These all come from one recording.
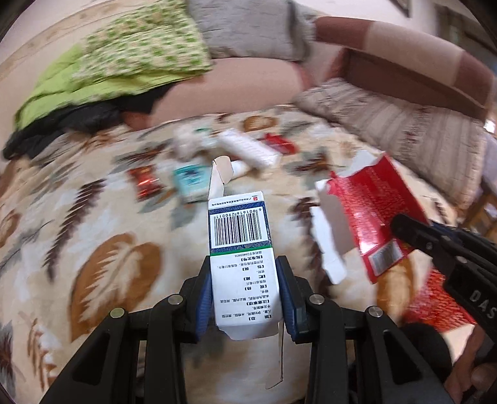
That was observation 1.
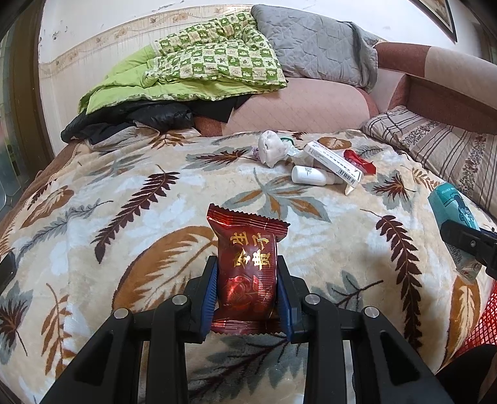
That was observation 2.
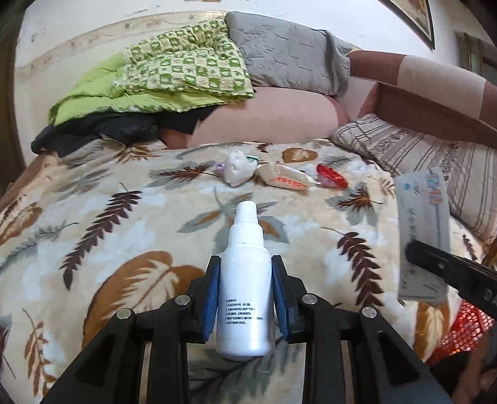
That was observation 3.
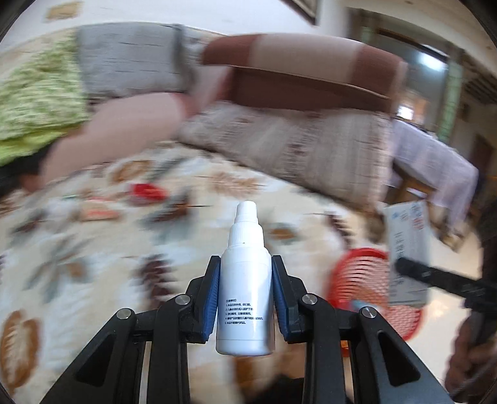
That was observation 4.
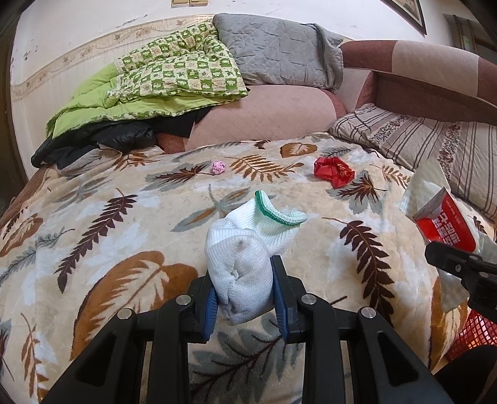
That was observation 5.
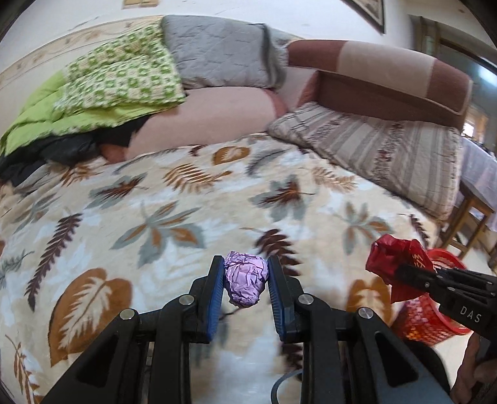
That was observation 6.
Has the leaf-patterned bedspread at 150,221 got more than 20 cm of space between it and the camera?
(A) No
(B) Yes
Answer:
(B) Yes
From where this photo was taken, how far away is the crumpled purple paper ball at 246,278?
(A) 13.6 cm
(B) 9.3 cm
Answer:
(B) 9.3 cm
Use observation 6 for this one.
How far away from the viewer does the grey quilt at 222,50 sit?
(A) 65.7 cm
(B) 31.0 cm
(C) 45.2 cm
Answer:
(A) 65.7 cm
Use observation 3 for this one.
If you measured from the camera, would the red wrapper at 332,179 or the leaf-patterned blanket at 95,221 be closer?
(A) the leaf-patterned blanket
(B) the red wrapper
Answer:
(A) the leaf-patterned blanket
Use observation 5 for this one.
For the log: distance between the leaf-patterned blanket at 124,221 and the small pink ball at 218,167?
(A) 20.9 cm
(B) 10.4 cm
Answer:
(A) 20.9 cm
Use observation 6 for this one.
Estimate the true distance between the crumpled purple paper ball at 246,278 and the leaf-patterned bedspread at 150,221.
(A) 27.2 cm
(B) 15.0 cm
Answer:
(A) 27.2 cm
